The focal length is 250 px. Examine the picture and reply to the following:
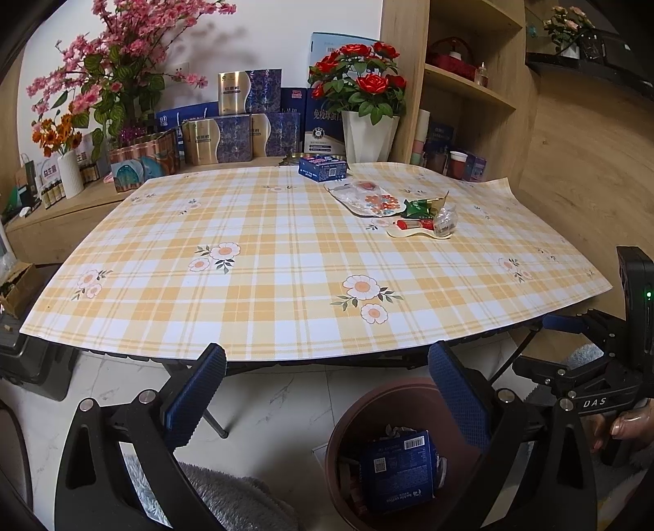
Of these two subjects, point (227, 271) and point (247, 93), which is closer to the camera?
point (227, 271)

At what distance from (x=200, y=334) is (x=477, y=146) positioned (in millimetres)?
1126

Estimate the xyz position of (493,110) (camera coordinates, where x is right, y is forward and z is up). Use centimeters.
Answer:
(65.3, 66.2, 62.4)

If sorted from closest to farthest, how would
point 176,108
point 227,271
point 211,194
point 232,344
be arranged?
point 232,344, point 227,271, point 211,194, point 176,108

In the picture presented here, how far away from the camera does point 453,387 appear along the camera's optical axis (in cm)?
8.2

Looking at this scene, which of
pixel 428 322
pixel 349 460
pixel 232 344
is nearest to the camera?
pixel 232 344

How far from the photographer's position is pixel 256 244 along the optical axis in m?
0.315

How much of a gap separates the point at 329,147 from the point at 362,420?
88.2 centimetres

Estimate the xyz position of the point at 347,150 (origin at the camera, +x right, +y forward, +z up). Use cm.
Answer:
(6.8, 71.7, 37.7)

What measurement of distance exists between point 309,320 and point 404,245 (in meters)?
0.191

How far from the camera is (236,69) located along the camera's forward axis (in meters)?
0.697

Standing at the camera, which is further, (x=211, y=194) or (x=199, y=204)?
(x=211, y=194)

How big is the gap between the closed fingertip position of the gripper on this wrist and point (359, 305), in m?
0.119

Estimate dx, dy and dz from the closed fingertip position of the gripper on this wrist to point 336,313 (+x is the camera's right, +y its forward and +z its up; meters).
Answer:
(0.010, 0.105, -0.004)

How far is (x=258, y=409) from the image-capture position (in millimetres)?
591

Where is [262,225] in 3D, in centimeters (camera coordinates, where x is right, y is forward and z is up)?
(-9.2, 35.6, 6.8)

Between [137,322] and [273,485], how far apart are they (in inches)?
20.24

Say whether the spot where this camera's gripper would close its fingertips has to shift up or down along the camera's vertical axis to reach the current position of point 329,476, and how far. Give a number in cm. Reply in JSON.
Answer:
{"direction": "down", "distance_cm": 20.8}

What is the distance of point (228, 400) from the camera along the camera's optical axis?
23.45 inches

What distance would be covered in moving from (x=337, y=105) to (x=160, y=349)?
0.723 m

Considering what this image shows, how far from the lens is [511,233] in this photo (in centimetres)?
43.9

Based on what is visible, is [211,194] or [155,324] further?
[211,194]

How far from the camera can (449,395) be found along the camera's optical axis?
8.4 centimetres

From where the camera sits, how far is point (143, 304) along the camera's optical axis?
21.4cm

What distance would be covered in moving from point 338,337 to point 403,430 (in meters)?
0.326

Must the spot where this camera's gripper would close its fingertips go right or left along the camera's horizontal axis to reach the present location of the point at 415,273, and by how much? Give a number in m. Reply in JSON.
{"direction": "right", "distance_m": 0.110}

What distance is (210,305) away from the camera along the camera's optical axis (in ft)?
0.745
